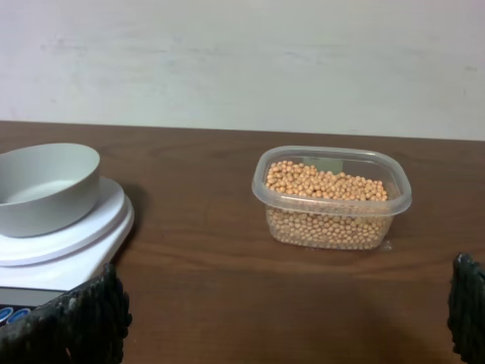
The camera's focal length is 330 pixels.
Q: In the image seen by the wrist camera, must the arm shift upward or downward to aim at the blue MODE button seen at <3, 313>?
A: Down in the wrist-cam view.
Q: Is the blue MODE button seen at <3, 313> leftward or rightward of the gripper?
A: For the blue MODE button seen at <3, 313>, it's left.
Q: Where does the scale seen at <18, 271> sit laterally compared with the fingertips?
A: Close to 23.3 centimeters left.
Q: Should you shift left or right to be lined up with the bowl seen at <30, 188>?
A: Left.
Q: How much reach is still needed along the approach axis to get level with the scale seen at <18, 271>?
A: Estimated 15.5 centimeters.
Q: How much approach distance remains between the fingertips and the bowl seen at <30, 188>?
A: About 25.0 centimeters.
